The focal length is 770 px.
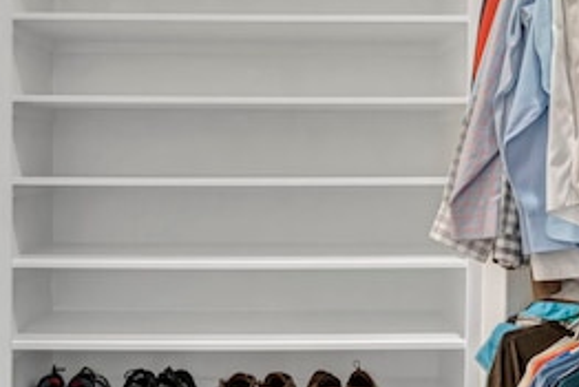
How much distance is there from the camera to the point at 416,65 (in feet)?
8.05

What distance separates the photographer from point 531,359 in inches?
64.7

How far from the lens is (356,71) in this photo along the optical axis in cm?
245

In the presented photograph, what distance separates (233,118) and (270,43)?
267mm

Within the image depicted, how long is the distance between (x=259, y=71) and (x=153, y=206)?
1.81 feet

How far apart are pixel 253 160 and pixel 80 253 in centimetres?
61

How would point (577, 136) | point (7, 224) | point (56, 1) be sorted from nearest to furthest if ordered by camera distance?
point (577, 136)
point (7, 224)
point (56, 1)

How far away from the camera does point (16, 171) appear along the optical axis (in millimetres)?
2079

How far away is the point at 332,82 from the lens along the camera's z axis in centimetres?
245

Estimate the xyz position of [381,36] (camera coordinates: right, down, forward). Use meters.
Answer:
(0.28, -0.47, 2.30)

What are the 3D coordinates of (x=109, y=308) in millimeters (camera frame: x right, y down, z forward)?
(-578, 367, 2463)

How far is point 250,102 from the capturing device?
2.04 metres

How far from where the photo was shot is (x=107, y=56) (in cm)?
242

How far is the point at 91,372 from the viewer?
2256 mm

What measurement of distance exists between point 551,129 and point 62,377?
166 centimetres

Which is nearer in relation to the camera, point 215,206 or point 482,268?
point 482,268

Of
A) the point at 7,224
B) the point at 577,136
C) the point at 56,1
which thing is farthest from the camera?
the point at 56,1

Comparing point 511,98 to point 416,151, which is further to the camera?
point 416,151

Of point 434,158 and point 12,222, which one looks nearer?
point 12,222

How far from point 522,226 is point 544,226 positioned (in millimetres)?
64

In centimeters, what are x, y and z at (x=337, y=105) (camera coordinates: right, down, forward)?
(13, -24, 210)

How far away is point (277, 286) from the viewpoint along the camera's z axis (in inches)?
97.8

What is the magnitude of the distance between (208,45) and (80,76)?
1.38 ft
